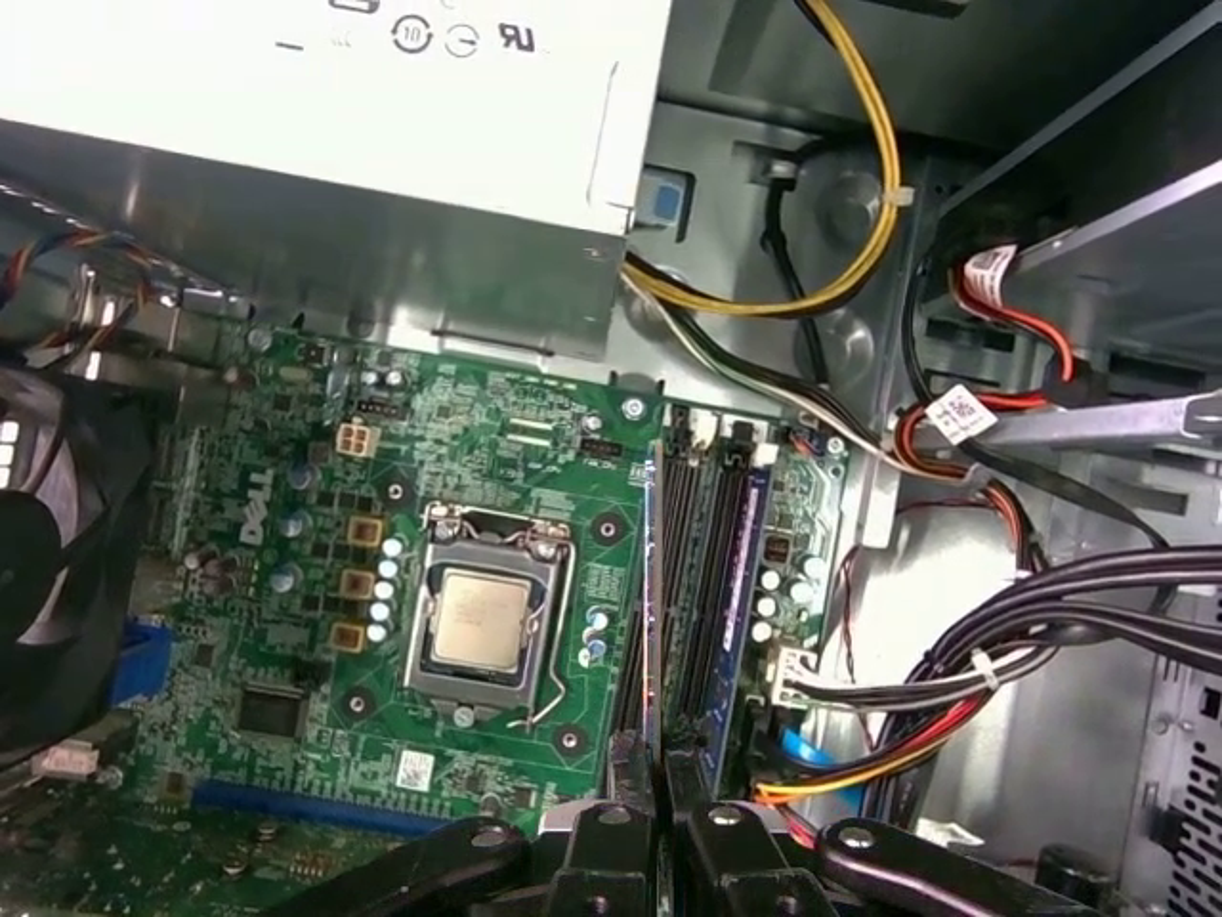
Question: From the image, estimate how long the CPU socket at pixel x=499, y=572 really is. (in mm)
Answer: 70 millimeters

